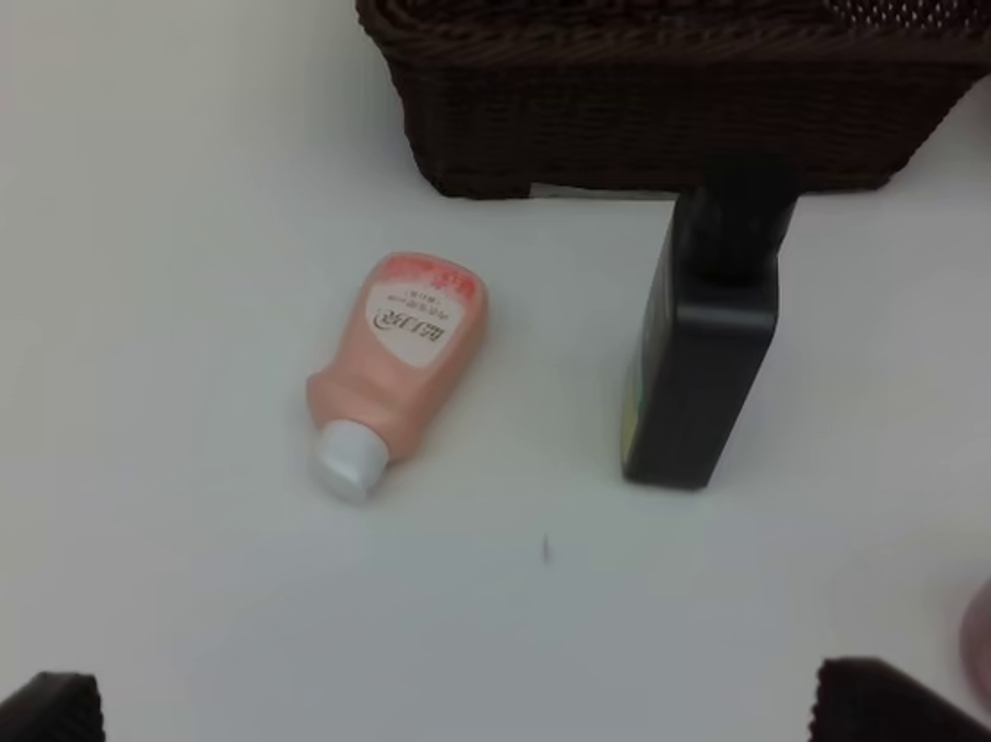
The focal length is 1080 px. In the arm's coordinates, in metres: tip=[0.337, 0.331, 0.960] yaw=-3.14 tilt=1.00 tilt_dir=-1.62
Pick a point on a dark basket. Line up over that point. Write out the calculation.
Dark basket: at (580, 93)
Going straight down, the gripper lands: below the picture
Offset right in the picture ≈ 0.079 m
Offset up in the picture ≈ 0.340 m
Picture right, in the arm's axes = (cos(yaw), sin(yaw)) = (cos(-3.14), sin(-3.14)) = (-1.000, -0.002)
Picture up, in the arm's axes = (-sin(yaw), cos(yaw)) = (0.002, -1.000)
Move = offset right · picture right + offset up · picture up = 0.079 · (-1.000, -0.002) + 0.340 · (0.002, -1.000) = (-0.078, -0.340) m
Target = tip + move = (0.337, 0.331) + (-0.078, -0.340) = (0.259, -0.009) m
Distance to move = √((-0.078)² + (-0.340)²) = 0.349 m
Lined up before moving (within 0.02 m)? 0.349 ≥ 0.02, so no
